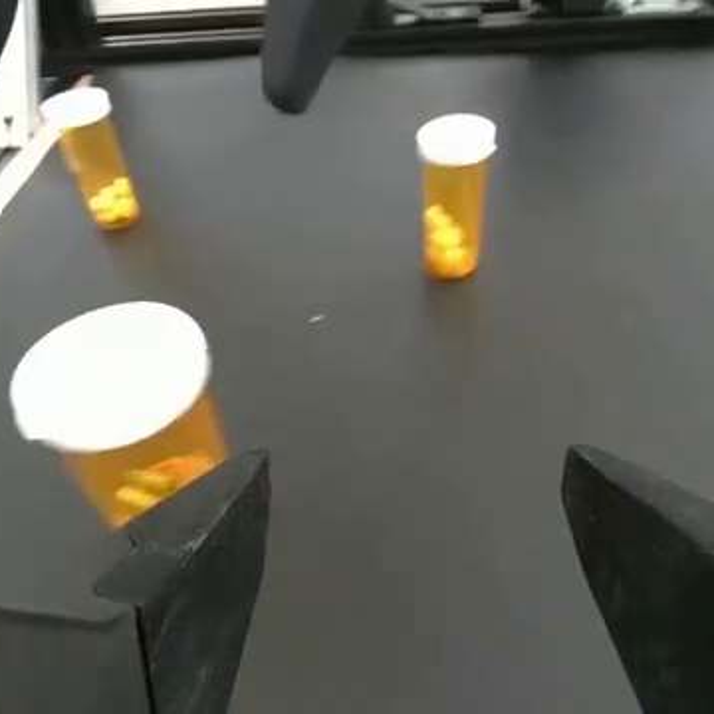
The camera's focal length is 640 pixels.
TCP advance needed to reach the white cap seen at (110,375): 2.0 in
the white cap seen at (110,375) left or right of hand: left
